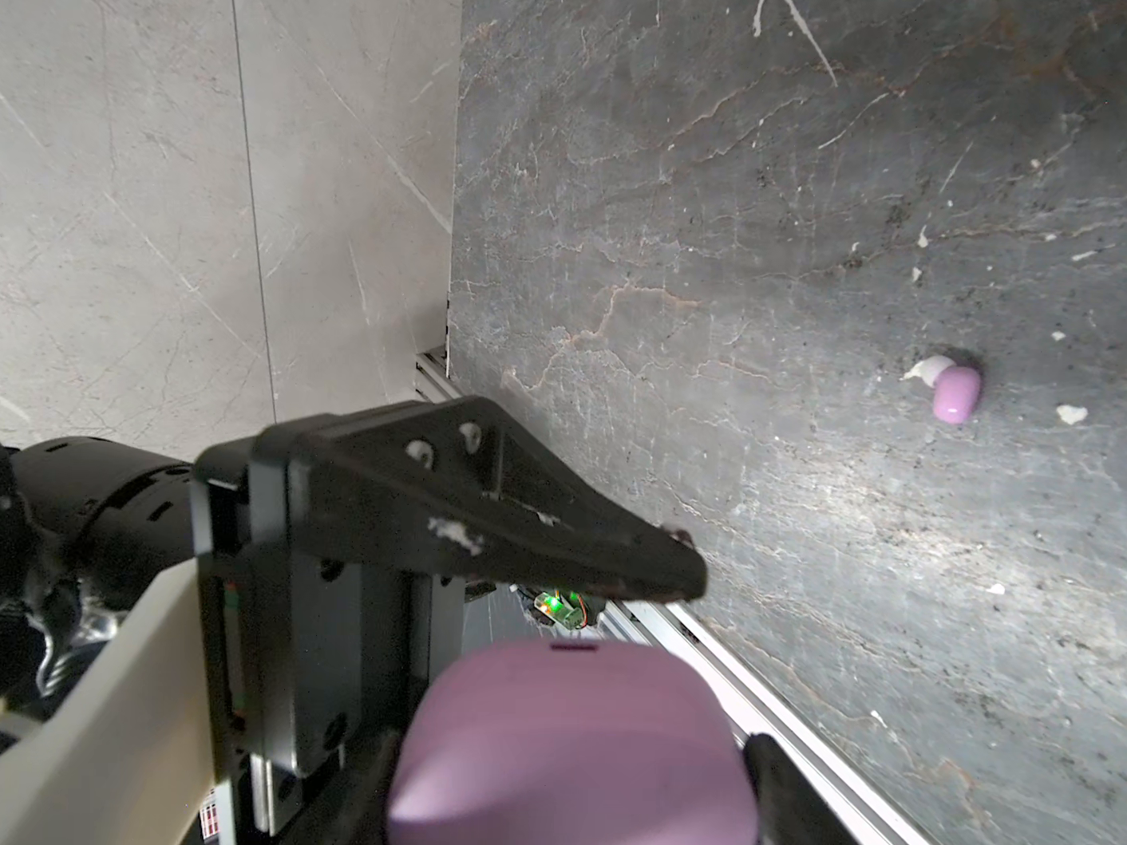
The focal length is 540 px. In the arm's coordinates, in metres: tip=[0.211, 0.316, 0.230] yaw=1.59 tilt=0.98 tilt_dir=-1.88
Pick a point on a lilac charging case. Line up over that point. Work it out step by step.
Lilac charging case: pixel (570, 807)
Going straight down, the gripper lands at: (566, 757)
Offset right in the image ≈ 0.007 m
Offset up in the image ≈ -0.002 m
Image right, in the arm's axes = (cos(yaw), sin(yaw)) = (cos(1.59), sin(1.59)) = (-0.019, 1.000)
Image up, in the arm's axes = (-sin(yaw), cos(yaw)) = (-1.000, -0.019)
Move = offset right × image right + offset up × image up = 0.007 × (-0.019, 1.000) + (-0.002) × (-1.000, -0.019) = (0.002, 0.007) m
Goal = tip + move = (0.211, 0.316) + (0.002, 0.007) = (0.213, 0.323) m
Distance to move = √(0.002² + 0.007²) = 0.007 m
Already lined up (within 0.02 m)? 0.007 < 0.02, so yes
